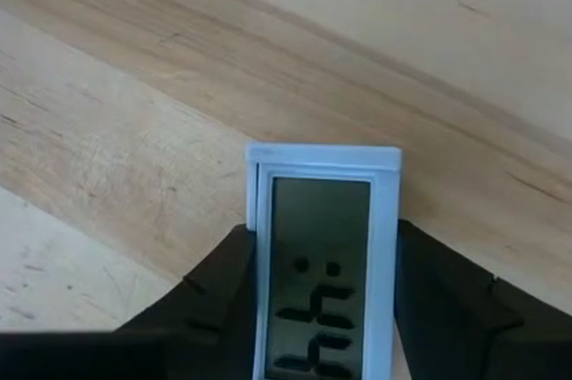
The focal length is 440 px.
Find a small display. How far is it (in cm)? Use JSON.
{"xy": [315, 333], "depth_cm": 9.2}
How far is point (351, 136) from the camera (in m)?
0.10
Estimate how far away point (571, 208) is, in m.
0.09
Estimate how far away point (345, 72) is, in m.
0.10
